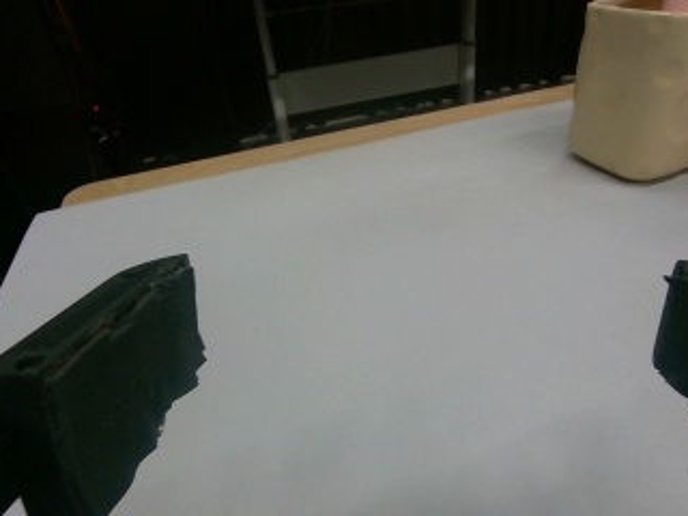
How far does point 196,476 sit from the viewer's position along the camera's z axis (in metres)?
0.18

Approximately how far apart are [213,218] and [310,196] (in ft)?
0.23

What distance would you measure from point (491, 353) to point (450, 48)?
1759mm

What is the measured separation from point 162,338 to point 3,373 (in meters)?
0.02

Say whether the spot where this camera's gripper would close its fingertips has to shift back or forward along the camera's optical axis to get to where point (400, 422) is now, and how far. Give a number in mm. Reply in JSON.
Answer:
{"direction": "forward", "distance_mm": 75}

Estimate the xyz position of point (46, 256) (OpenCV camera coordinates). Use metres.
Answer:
(-0.198, -0.001, 0.328)

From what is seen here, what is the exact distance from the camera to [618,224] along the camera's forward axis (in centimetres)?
28.0

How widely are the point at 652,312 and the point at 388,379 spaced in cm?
13.4

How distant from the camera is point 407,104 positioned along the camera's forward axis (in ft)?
6.71

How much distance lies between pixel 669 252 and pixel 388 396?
18.6 cm

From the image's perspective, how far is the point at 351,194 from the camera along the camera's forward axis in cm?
35.3

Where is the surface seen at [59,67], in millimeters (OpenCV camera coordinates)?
(-700, -470, 1208)

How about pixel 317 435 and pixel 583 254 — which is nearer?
pixel 317 435

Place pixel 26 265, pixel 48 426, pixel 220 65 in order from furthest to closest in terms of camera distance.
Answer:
pixel 220 65 > pixel 26 265 > pixel 48 426

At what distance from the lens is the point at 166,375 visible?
0.265 ft

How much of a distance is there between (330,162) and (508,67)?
2.26 meters

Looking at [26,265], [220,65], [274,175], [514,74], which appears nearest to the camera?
[26,265]

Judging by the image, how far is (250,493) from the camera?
0.564 ft

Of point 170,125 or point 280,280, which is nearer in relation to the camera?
point 280,280

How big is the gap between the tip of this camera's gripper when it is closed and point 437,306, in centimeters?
13.3

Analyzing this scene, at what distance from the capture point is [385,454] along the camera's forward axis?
0.581 feet

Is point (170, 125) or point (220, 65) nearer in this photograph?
point (220, 65)

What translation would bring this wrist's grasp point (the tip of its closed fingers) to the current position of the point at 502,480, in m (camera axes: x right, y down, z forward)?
(0.037, 0.072, 0.050)

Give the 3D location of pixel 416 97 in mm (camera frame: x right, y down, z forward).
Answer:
(312, -689, 1991)

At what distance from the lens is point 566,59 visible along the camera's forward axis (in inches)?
94.01

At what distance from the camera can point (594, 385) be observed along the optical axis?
188 millimetres

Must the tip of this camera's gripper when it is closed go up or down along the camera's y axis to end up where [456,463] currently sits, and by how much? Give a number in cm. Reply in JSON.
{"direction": "down", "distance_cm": 6.8}
